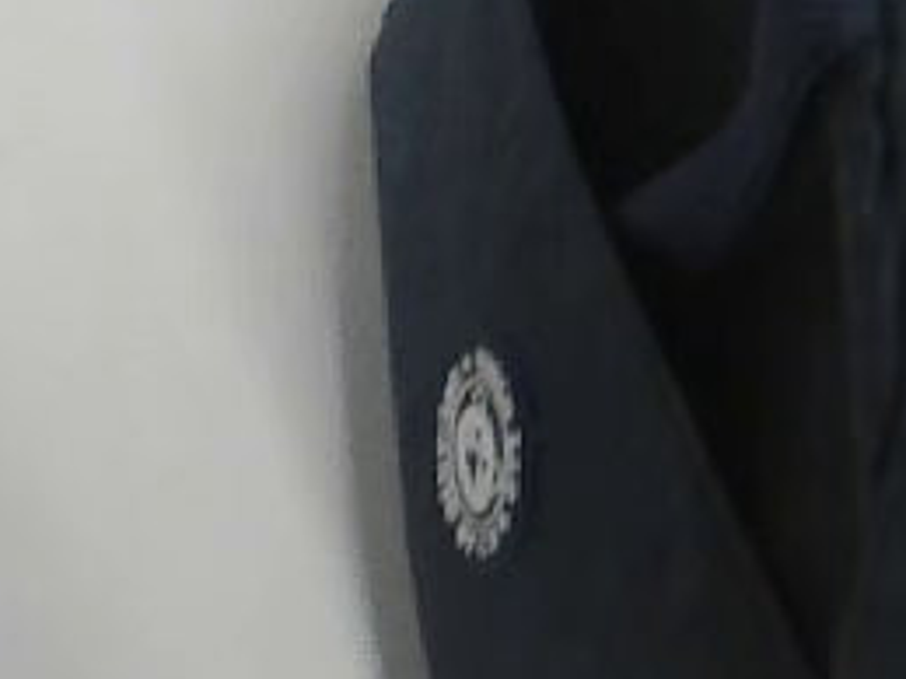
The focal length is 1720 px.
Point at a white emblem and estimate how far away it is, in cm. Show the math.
Position in the image: (477, 435)
Endpoints: (479, 351), (479, 558)
Span in pixels = 558 - 351 = 207 px
Physical span ≈ 3.4 cm
Distance from the camera = focal length * physical span / span in pixels = 1720 * 3.4 / 207 = 28.3 cm
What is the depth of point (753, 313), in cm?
22.2
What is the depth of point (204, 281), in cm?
38.7
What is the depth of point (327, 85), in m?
0.428
